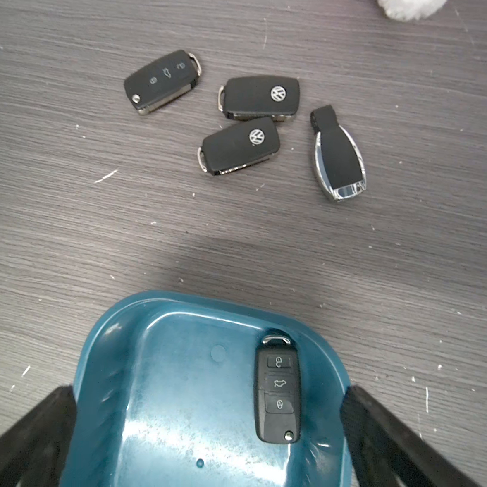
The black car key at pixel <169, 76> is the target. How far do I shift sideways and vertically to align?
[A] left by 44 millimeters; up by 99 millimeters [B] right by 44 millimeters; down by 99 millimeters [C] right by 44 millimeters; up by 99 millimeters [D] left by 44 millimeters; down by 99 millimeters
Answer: A
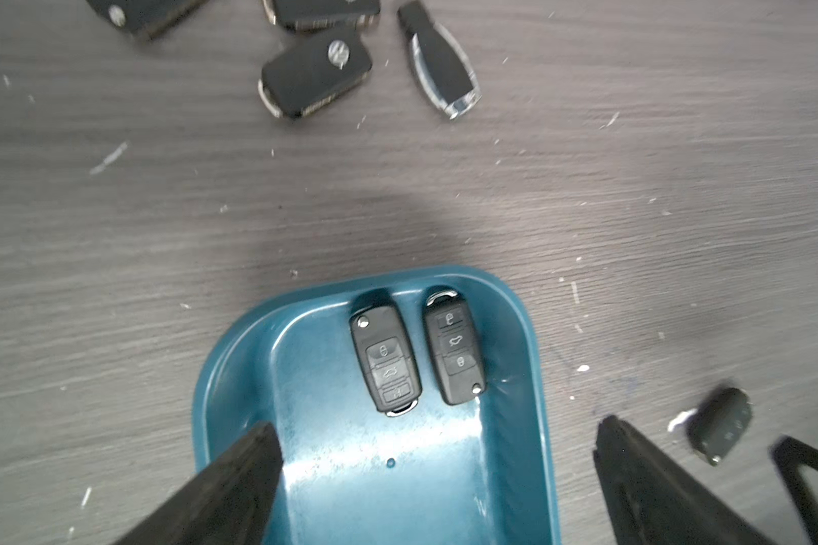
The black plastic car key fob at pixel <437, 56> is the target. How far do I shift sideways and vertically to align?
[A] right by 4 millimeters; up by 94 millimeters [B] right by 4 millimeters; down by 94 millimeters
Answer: A
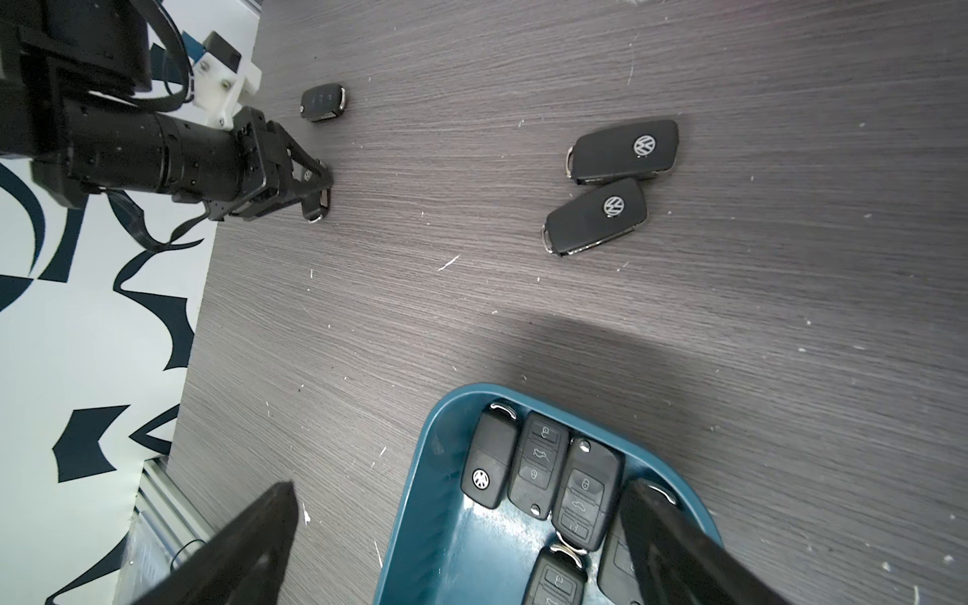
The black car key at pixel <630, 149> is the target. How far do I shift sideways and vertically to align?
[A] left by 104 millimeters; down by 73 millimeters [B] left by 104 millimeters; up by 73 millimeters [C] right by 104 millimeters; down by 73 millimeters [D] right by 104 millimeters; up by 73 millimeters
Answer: D
